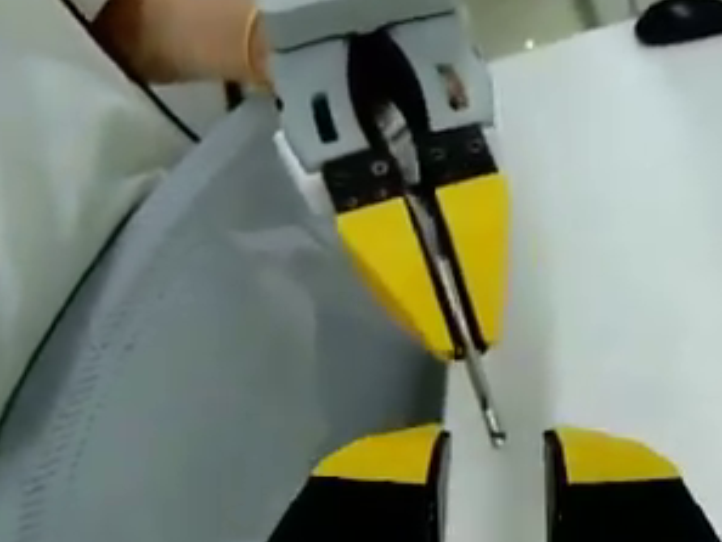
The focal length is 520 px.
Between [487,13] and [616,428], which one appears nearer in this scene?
[616,428]

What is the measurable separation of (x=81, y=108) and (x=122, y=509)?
194mm

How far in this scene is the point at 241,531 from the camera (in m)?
0.216

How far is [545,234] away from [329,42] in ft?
0.606

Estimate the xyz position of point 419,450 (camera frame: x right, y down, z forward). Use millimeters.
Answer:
(11, 38, 103)

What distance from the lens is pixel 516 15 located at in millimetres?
2742

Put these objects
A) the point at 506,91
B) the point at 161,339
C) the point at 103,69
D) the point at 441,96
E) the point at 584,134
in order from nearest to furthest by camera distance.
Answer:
the point at 441,96
the point at 161,339
the point at 103,69
the point at 584,134
the point at 506,91

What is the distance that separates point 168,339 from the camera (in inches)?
9.33

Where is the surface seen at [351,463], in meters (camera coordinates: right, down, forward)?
(-0.003, 0.038, 0.098)

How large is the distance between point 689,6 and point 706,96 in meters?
0.127

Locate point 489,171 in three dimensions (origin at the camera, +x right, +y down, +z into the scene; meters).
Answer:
(0.037, -0.029, 0.143)

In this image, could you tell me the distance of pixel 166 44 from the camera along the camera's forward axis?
307 mm

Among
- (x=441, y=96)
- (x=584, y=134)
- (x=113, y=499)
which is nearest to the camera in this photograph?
(x=441, y=96)

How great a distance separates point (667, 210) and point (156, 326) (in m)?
0.282

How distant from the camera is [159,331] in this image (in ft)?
0.774

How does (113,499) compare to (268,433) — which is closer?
(113,499)

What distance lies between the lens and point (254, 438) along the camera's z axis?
9.57 inches

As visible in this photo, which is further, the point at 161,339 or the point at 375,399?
the point at 375,399

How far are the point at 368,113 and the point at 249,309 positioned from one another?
0.451 ft

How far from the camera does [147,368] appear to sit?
0.225m

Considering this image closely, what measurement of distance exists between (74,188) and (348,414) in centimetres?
18.4

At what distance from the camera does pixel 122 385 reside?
0.216 metres

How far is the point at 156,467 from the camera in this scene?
20.9cm
